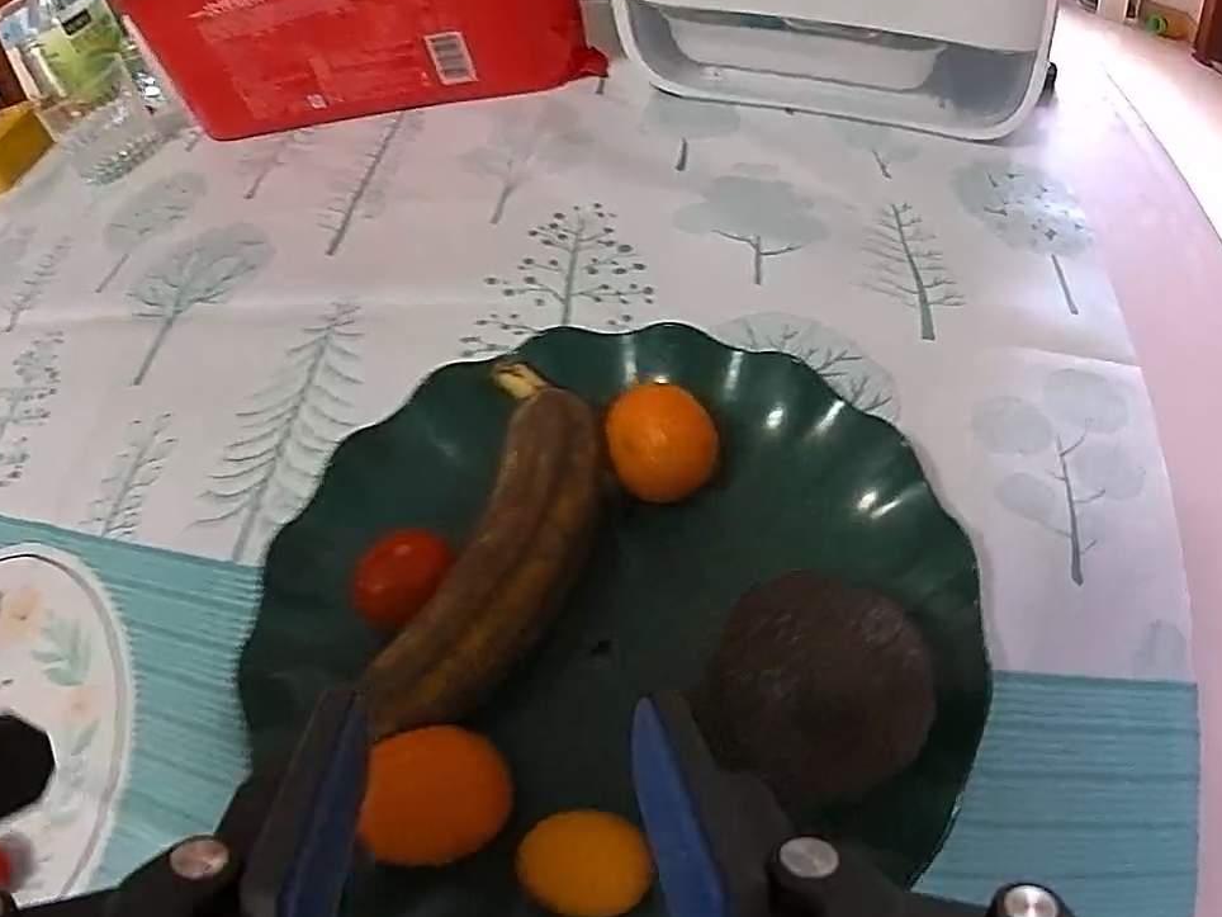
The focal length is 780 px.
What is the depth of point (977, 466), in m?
0.254
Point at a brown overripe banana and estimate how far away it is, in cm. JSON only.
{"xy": [510, 549], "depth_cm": 23.4}
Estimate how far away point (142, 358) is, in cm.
38.7
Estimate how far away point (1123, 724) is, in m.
0.192
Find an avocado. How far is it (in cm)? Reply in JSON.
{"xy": [825, 688], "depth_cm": 17.5}
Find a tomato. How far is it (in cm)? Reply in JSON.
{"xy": [401, 577], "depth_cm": 24.8}
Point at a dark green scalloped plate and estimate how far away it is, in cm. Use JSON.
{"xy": [804, 481], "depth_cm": 25.0}
